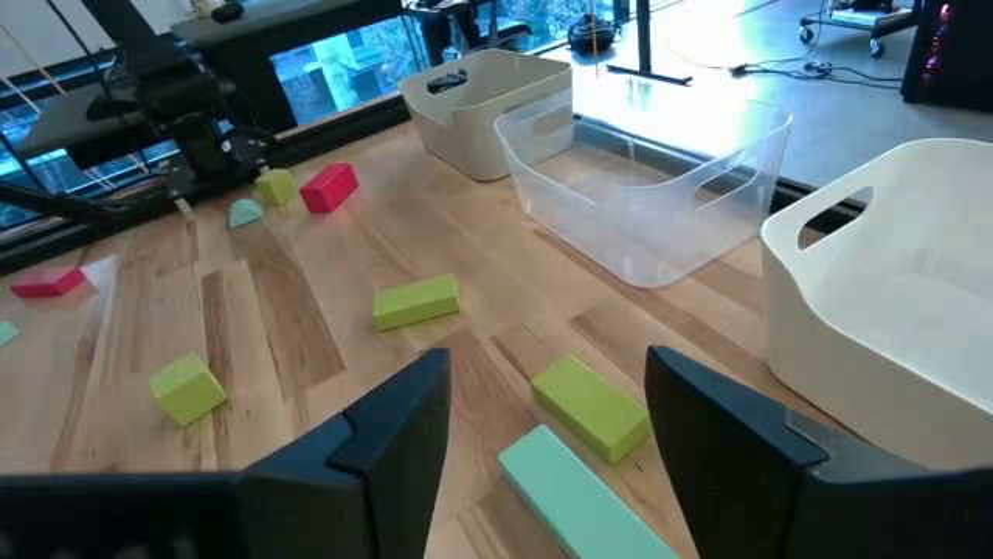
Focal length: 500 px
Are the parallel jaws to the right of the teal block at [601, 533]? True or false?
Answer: false
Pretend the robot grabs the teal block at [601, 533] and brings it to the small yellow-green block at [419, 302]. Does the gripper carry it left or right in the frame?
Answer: left
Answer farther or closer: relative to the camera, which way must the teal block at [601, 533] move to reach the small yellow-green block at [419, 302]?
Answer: farther
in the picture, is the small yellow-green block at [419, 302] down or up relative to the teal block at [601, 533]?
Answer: up
